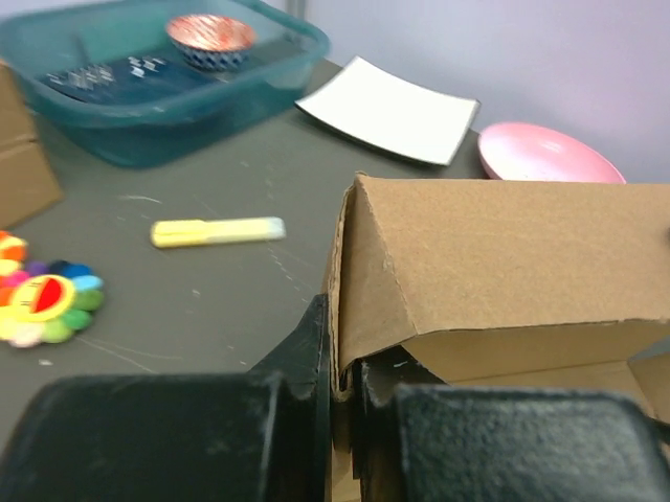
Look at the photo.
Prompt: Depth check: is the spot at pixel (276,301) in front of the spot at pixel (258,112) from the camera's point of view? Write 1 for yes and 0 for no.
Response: 1

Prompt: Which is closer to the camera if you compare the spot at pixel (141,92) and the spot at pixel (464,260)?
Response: The spot at pixel (464,260).

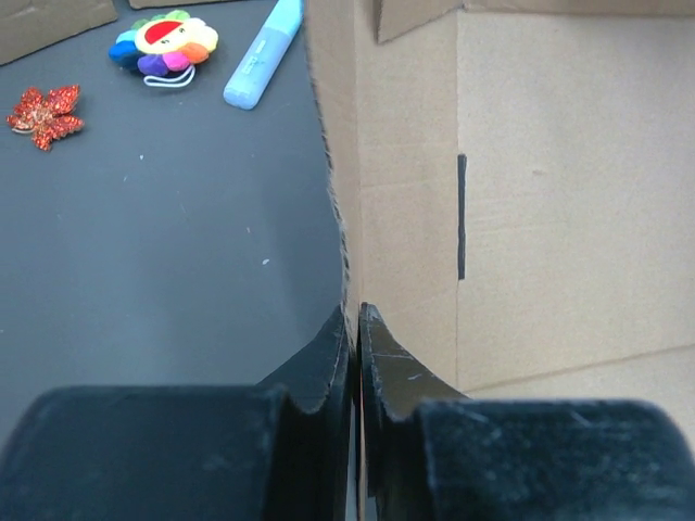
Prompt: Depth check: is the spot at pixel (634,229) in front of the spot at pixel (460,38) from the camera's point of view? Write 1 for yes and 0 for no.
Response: 0

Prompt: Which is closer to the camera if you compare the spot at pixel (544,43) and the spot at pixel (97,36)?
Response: The spot at pixel (544,43).

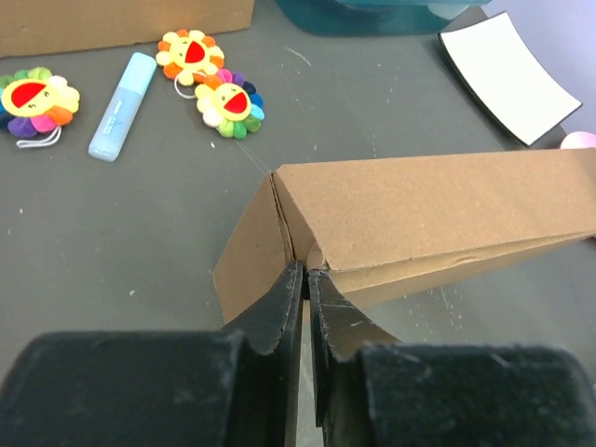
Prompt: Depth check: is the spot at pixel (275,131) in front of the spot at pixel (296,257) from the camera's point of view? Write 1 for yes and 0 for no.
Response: 0

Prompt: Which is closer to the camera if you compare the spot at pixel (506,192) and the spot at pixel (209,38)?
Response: The spot at pixel (506,192).

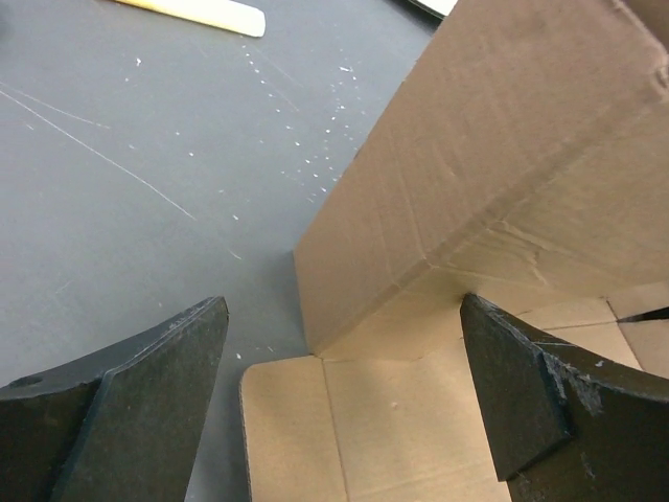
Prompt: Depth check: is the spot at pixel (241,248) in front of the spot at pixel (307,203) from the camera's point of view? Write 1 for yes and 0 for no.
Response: 1

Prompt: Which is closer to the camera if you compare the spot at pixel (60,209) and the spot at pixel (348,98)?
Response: The spot at pixel (60,209).

